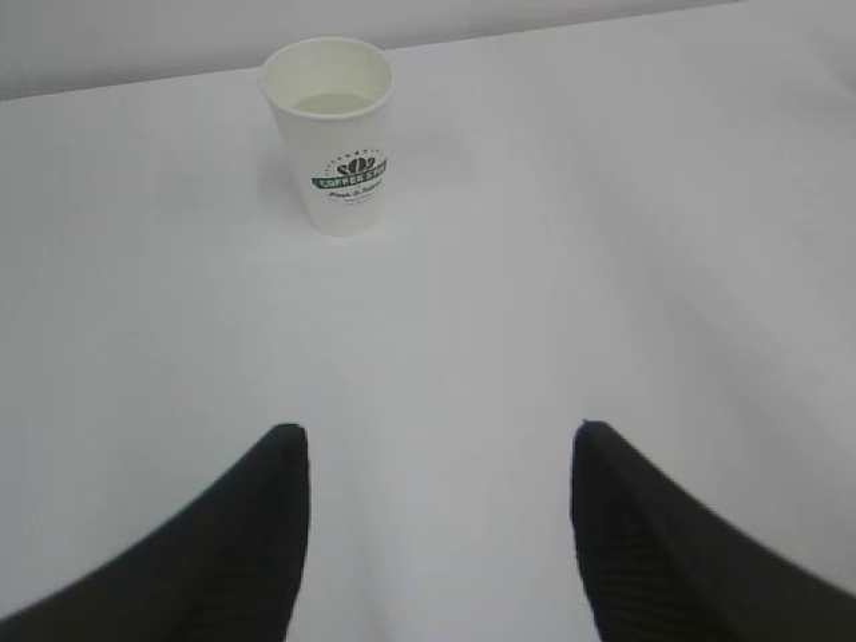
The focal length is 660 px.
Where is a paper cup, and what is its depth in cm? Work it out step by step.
Location: (325, 86)
Edges: (312, 39), (378, 221)
Apparent size = √((378 - 312)² + (221 - 39)²) = 194 px
Actual size ≈ 13.0 cm
Depth = focal length · actual size / apparent size = 660 · 13.0 / 194 = 44.2 cm
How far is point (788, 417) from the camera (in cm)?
39.0
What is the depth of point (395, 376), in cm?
40.6
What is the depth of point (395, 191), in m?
0.513
